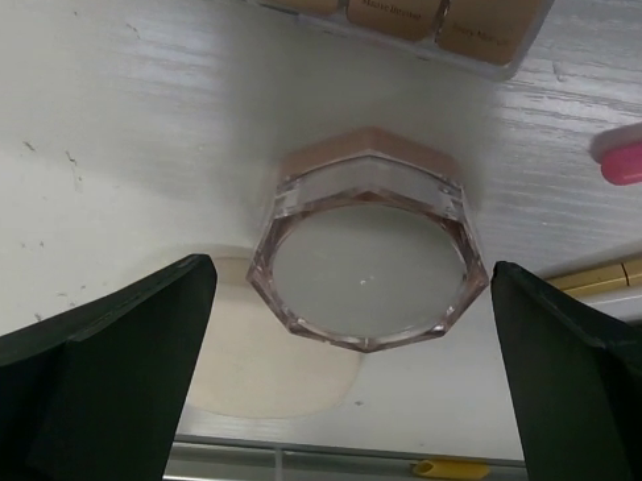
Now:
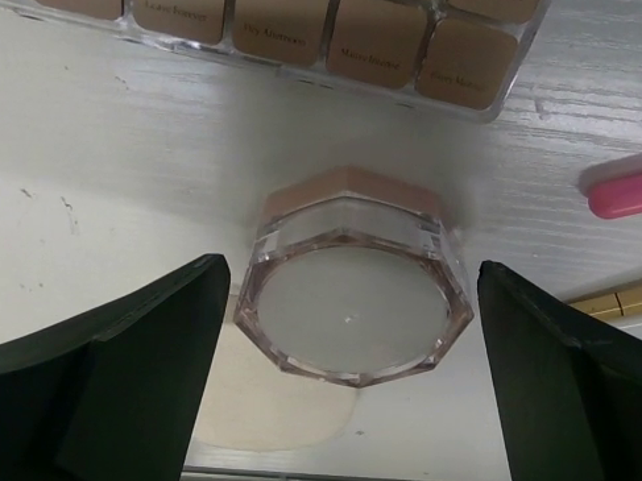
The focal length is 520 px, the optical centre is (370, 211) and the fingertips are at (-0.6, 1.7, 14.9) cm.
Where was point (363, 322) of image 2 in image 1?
[378, 284]
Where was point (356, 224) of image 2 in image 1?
[381, 182]
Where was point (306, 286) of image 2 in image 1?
[322, 244]
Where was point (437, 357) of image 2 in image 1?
[446, 325]
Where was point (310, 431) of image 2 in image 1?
[311, 398]
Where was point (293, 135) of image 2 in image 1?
[308, 90]
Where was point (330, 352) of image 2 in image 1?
[341, 315]
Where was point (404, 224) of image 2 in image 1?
[425, 184]
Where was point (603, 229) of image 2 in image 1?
[612, 197]
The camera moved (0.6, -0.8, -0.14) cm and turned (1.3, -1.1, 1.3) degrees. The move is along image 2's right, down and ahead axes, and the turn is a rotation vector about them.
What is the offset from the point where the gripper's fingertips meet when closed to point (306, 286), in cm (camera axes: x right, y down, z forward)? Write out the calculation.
Same point in image 1: (322, 244)
Lens distortion: small
Without the rotation = (322, 244) rotated by (-1.3, 1.1, -1.3) degrees = (333, 257)
Shift in y = 257 − 286 = -29 px
Pixels from centre = 257 − 211 = 46 px
Depth = (focal length × move down − pixels from centre × move ahead) ÷ shift = (520 × (-0.8) − 46 × (-0.14)) ÷ (-29) = (-416 − (-6.44)) ÷ (-29) = -409.56 ÷ (-29) = 14.1 cm
Right of the camera = (x − centre x) × depth ÷ focal length = (306 − 370) × 14.1 ÷ 520 = -1.7 cm
Down from the camera = (y − centre y) × depth ÷ focal length = (286 − 211) × 14.1 ÷ 520 = 2.0 cm
Offset = (right, down, depth) − fingertips = (-1.7, 2.0, 14.1) − (-0.6, 1.7, 14.9) = (-1.1, 0.3, -0.8) cm
If I closed now, would that point be between the fingertips? yes
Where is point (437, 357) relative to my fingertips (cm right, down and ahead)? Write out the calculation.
Same point in image 1: (446, 325)
Lens distortion: small
Without the rotation = (446, 325) rotated by (-1.3, 1.1, -1.3) degrees = (459, 336)
Shift in x = 459 − 437 = 22 px
Pixels from centre = 459 − 370 = 89 px
Depth = (focal length × move right − pixels from centre × move ahead) ÷ shift = (520 × 0.6 − 89 × (-0.14)) ÷ 22 = (312 − (-12.46)) ÷ 22 = 324.46 ÷ 22 = 14.7 cm
Right of the camera = (x − centre x) × depth ÷ focal length = (437 − 370) × 14.7 ÷ 520 = 1.9 cm
Down from the camera = (y − centre y) × depth ÷ focal length = (357 − 211) × 14.7 ÷ 520 = 4.1 cm
Offset = (right, down, depth) − fingertips = (1.9, 4.1, 14.7) − (-0.6, 1.7, 14.9) = (2.5, 2.4, -0.2) cm
If I closed now, would that point be between the fingertips? maybe
